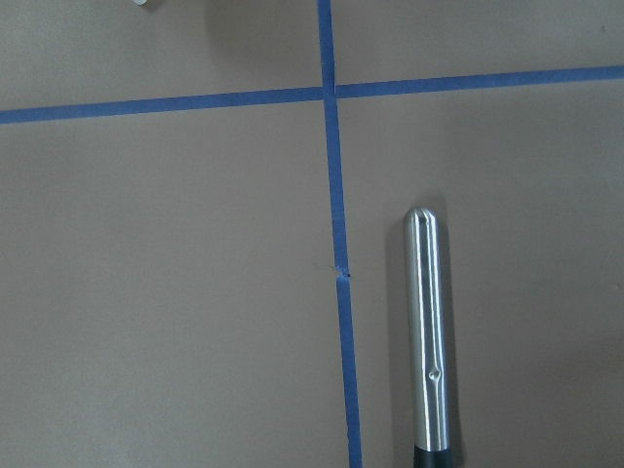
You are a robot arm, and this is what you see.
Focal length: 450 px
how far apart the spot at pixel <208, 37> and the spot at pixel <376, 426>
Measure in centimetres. I get 32 centimetres.
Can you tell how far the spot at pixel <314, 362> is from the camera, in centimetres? Roughly 35 centimetres from the viewpoint.
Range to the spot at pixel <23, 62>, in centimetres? Looks like 34 centimetres.
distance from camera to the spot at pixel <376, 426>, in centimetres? 35 centimetres, roughly.
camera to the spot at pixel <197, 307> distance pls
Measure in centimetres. The spot at pixel <197, 307> sits about 35 centimetres away.
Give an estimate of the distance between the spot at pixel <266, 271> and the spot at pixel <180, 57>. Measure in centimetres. Approximately 17 centimetres.
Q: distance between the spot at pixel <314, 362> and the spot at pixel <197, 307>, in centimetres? Roughly 10 centimetres in a straight line.
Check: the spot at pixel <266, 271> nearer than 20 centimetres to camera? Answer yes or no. no
